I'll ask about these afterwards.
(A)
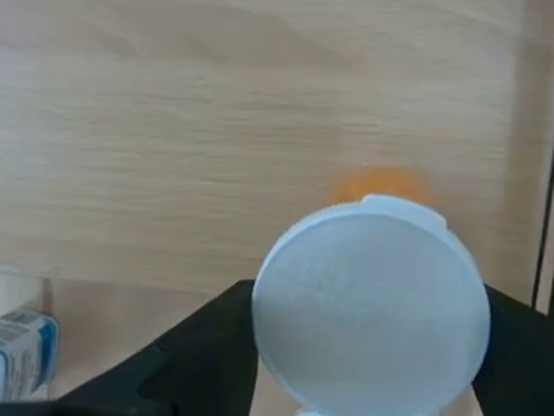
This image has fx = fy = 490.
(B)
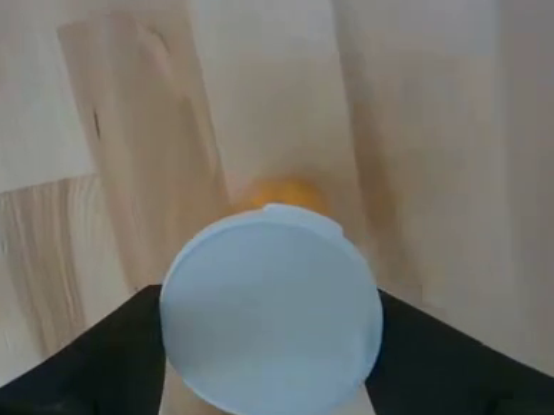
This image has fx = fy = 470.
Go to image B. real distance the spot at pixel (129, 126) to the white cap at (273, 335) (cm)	9.0
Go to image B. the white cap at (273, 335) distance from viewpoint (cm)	9.3
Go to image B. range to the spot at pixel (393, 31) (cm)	14.5
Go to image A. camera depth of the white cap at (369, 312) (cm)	9.0
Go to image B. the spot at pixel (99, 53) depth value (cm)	14.4
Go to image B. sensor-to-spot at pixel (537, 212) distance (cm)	15.7
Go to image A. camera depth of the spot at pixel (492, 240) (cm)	15.1
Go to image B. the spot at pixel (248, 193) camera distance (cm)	15.4
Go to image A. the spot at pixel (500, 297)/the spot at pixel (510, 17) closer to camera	spot at pixel (500, 297)
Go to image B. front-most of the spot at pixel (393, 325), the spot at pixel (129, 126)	spot at pixel (393, 325)
